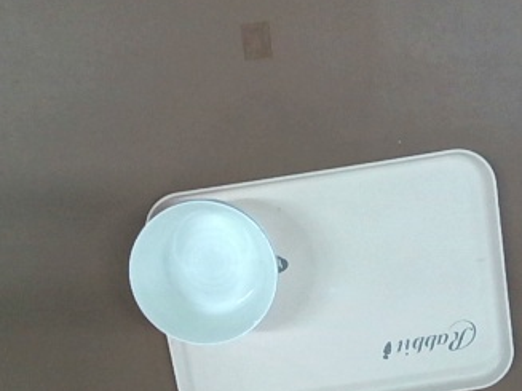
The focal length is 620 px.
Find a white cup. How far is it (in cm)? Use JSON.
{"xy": [206, 267], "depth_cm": 53.4}
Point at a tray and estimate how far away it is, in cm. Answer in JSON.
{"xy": [391, 310], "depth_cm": 55.6}
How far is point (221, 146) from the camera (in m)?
0.534
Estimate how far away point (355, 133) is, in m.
0.532
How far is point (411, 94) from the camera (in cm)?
52.5
